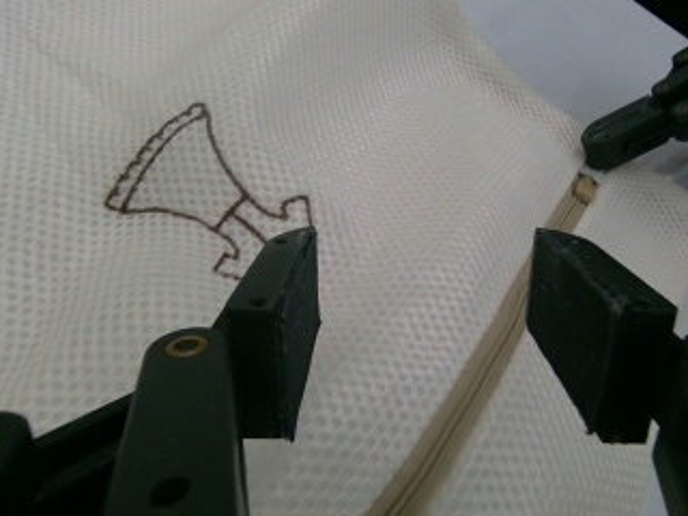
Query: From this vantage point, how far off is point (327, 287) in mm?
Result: About 184 mm.
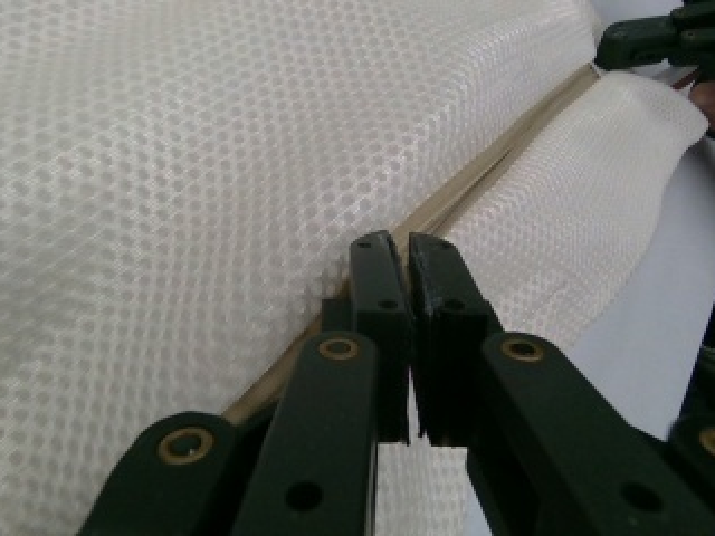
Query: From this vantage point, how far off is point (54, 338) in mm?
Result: About 95 mm.
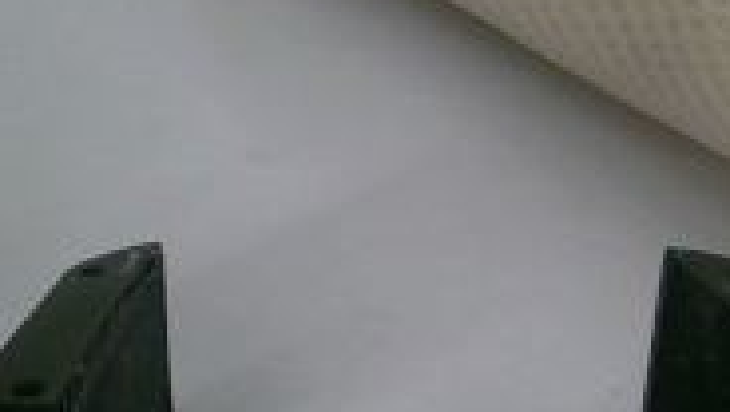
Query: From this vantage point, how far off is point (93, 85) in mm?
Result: About 165 mm.
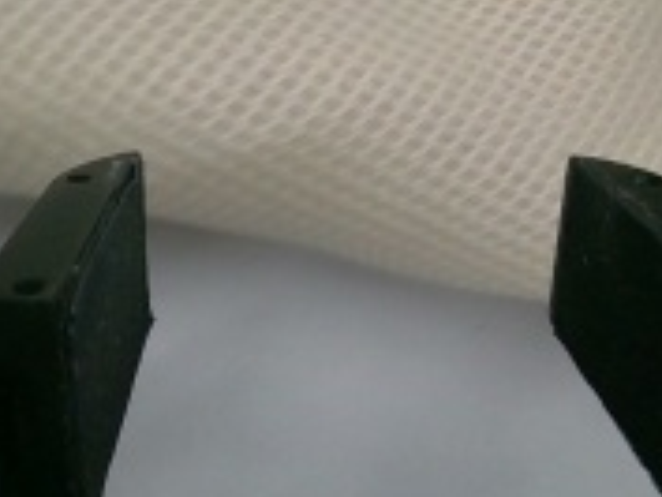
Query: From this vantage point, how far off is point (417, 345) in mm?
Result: About 193 mm.
